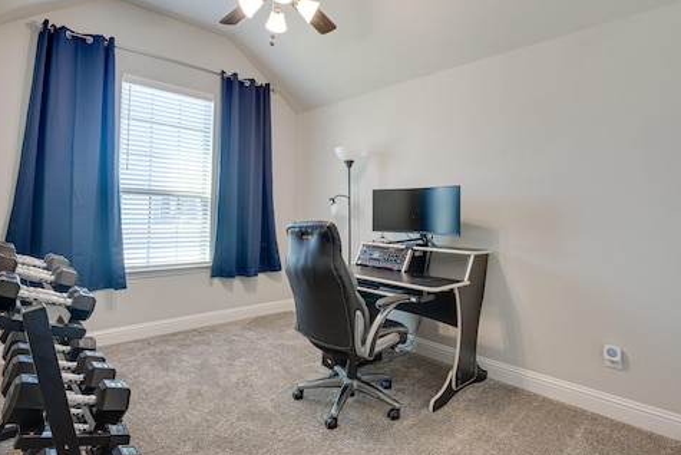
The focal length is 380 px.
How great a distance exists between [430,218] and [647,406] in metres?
1.66

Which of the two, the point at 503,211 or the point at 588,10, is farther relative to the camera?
the point at 503,211

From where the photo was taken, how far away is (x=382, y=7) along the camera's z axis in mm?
2892

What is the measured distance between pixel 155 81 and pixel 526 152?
3.30 meters

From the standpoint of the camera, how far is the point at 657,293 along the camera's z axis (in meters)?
2.25

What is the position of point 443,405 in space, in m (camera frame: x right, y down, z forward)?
(0.64, 1.09, 2.49)

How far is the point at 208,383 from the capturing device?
2681mm

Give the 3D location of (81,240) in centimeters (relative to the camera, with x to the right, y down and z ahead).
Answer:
(-211, 10, 307)

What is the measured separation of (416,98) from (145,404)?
10.1 feet

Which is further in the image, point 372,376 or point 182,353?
point 182,353

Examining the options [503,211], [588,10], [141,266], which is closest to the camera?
[588,10]

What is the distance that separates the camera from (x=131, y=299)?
11.4ft

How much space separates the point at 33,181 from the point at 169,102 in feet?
4.52

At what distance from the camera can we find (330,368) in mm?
2859

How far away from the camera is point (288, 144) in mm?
4622

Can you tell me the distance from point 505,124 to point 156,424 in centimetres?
296

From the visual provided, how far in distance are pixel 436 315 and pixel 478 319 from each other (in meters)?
0.34

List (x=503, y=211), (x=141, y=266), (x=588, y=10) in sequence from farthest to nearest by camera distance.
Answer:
1. (x=141, y=266)
2. (x=503, y=211)
3. (x=588, y=10)

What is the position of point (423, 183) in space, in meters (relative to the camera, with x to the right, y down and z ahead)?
(0.72, -0.40, 3.36)

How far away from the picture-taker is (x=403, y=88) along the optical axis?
11.4 ft

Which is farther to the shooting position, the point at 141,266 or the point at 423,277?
the point at 141,266

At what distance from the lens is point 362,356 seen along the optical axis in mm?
2204

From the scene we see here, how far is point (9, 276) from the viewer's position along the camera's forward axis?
4.00 feet
